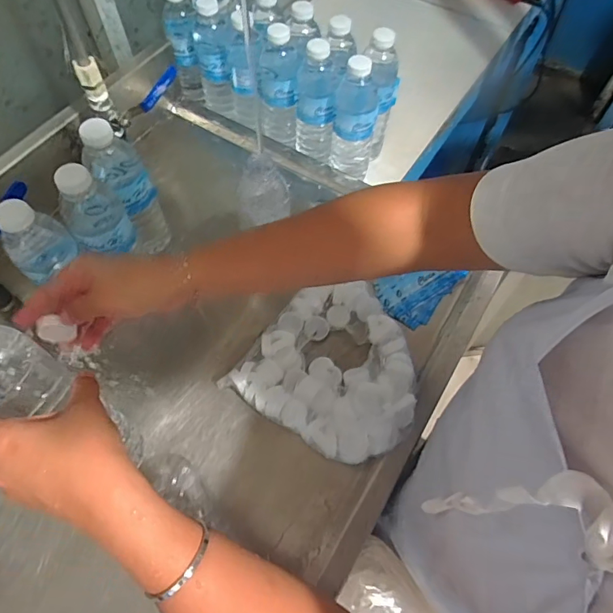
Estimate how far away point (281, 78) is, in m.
0.633
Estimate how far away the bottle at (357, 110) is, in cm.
65.6
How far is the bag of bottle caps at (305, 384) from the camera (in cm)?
54.5
